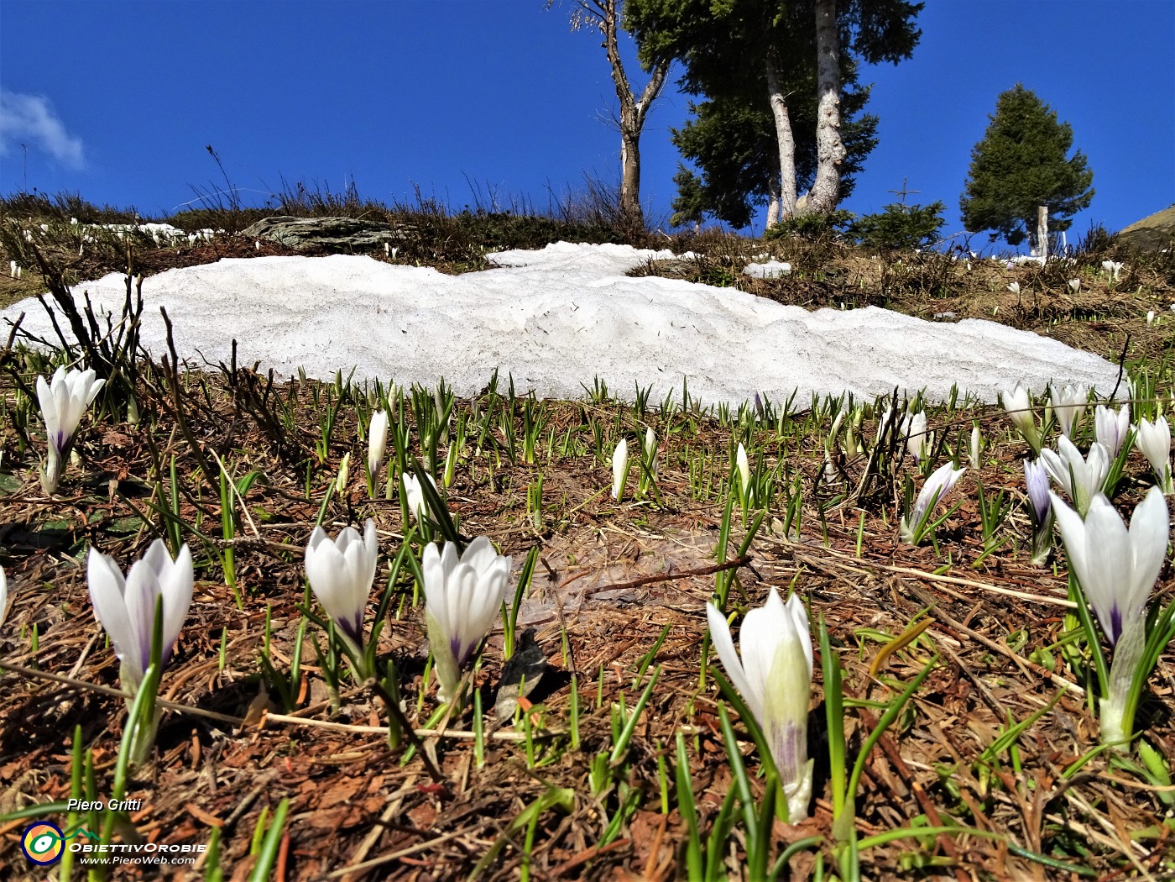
Along the camera's viewing axis, the purple-striped crocus flower at (461,603) is 0.273 m out.
Along the camera's viewing axis, the white crocus flower at (775,685) is 0.250 m out.
Along the camera's viewing axis, the crocus bud at (1116,588) is 0.266 m out.
Along the camera's viewing axis, the surface at (917,743) is 0.272 m out.
Along the camera's viewing axis, the surface at (138,611) is 0.261 m out.
Along the camera's viewing axis, the surface at (1123,563) is 0.264 m out.
The surface at (1125,564) lies at roughly 0.264 m from the camera.
